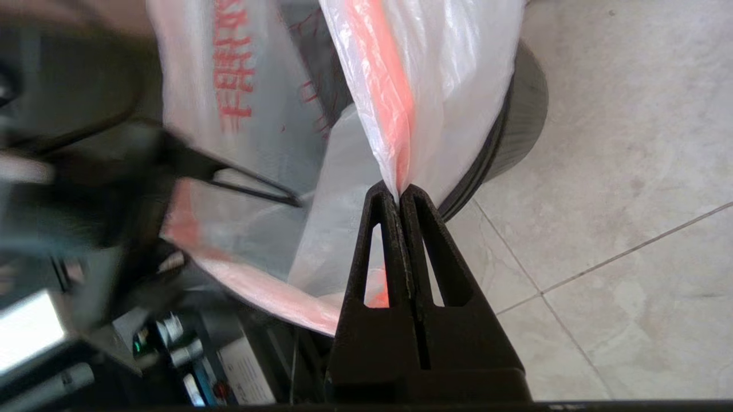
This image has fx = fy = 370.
Say which is more distant from the camera: pixel (709, 185) or pixel (528, 297).
pixel (528, 297)
Can you tell how far pixel (708, 94) is from the camera? Answer in centimeters.
36.4
How far does the camera sit from pixel (630, 184)? Answer in centimeters.
41.5
Looking at this photo, what's the depth of pixel (678, 167)? Answer in centimeters.
38.7
